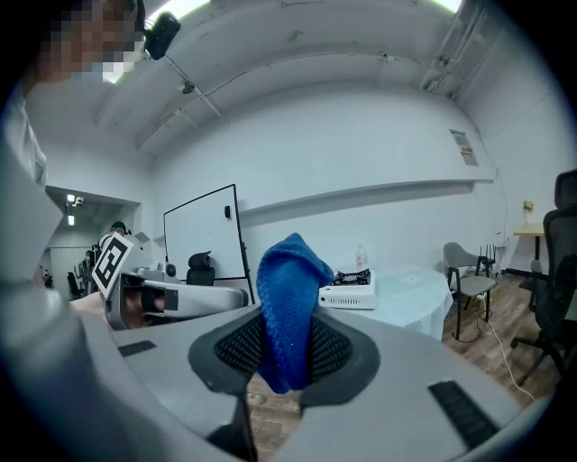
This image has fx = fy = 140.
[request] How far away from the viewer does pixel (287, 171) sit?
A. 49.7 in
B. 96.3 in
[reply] A. 49.7 in
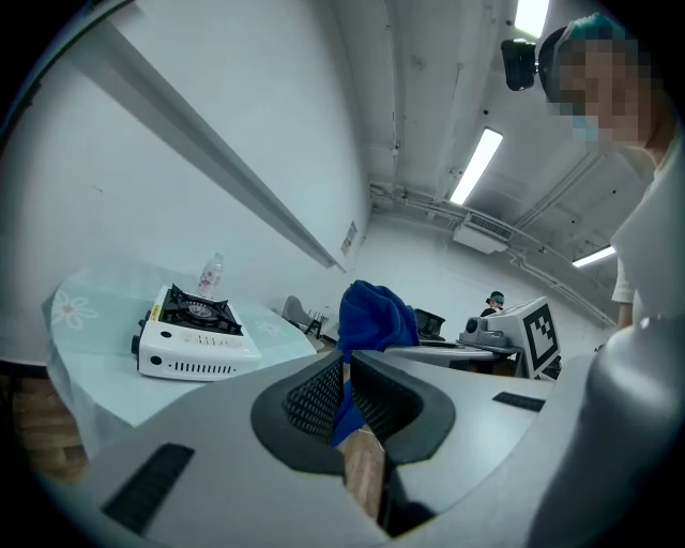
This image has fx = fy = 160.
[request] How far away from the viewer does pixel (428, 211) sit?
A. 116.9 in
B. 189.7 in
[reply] A. 116.9 in
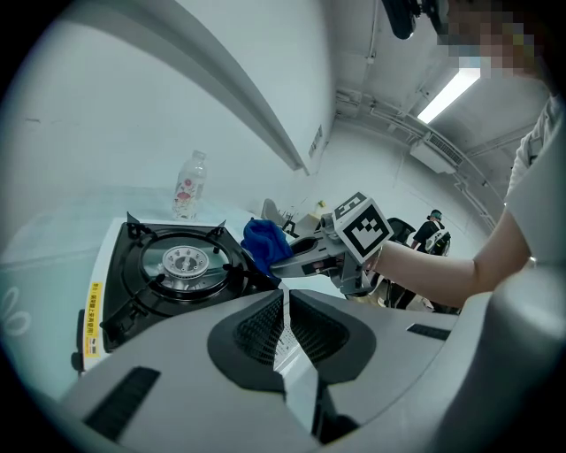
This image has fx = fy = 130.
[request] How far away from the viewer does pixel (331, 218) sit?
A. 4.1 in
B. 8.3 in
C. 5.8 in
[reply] B. 8.3 in
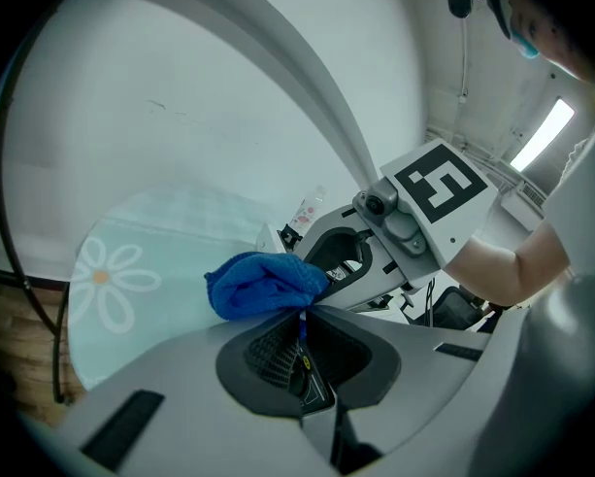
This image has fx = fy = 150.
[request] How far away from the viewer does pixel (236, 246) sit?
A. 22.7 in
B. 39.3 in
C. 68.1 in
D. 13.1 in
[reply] D. 13.1 in
